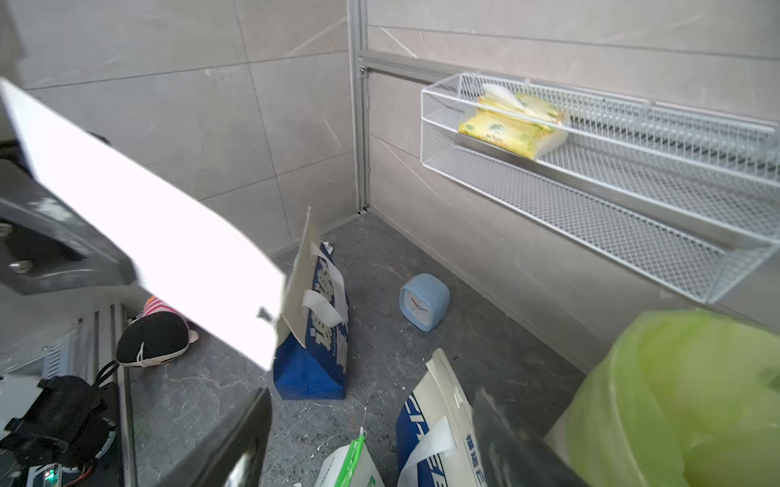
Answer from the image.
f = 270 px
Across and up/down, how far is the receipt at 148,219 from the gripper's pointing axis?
Shift 8.9 cm left and 4.9 cm up.
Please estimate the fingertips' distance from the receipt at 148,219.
My estimate: 10.7 cm.
